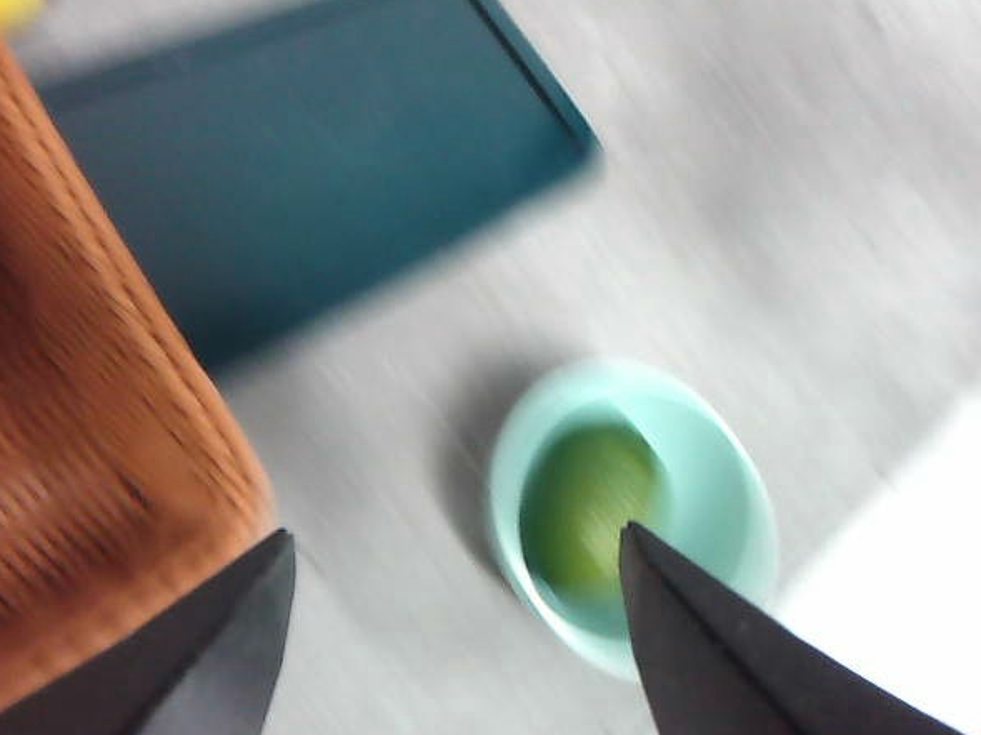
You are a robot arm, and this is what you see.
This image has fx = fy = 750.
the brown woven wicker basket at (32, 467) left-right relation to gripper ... left
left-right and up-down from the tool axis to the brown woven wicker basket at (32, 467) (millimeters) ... 158 to the left and 62 down
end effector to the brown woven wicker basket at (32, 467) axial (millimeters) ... 144
